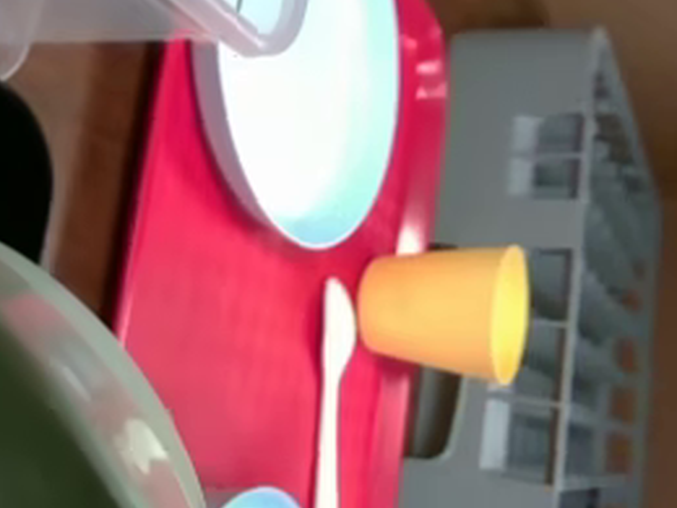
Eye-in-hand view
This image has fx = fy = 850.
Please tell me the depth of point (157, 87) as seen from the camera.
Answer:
It's 31.4 centimeters away.
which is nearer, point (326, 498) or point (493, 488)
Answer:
Point (326, 498) is nearer.
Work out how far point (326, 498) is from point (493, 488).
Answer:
~15.2 centimeters
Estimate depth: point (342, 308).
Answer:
It's 46.4 centimeters away.
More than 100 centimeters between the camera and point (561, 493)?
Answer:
No
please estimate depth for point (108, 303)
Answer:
29.9 centimeters from the camera.
